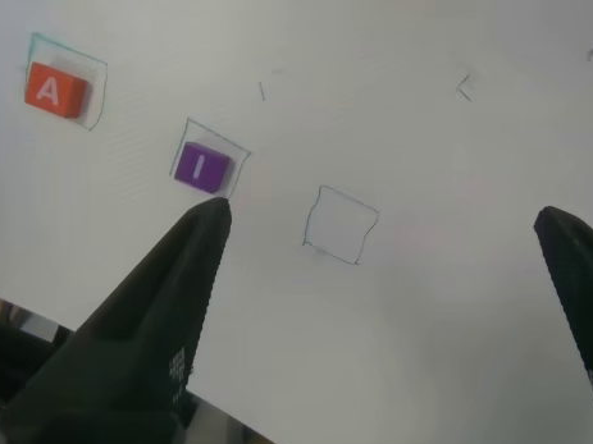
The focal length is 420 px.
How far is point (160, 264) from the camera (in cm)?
9.3
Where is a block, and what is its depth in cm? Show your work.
Position in the image: (55, 88)
Edges: (47, 111), (62, 71)
Span in pixels = √((62 − 47)² + (111 − 71)²) = 43 px
Physical span ≈ 3.0 cm
Distance from the camera = focal length × physical span / span in pixels = 420 × 3.0 / 43 = 29.3 cm
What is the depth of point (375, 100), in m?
0.305
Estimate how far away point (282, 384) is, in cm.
35.1
